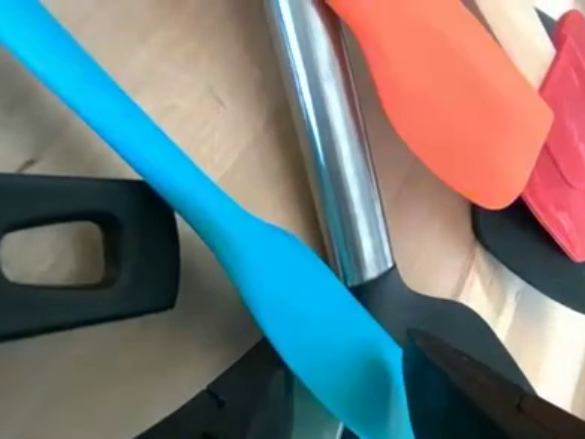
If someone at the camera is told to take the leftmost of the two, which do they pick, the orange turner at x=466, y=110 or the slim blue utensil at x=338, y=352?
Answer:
the slim blue utensil
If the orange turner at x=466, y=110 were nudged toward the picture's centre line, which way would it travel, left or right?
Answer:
left
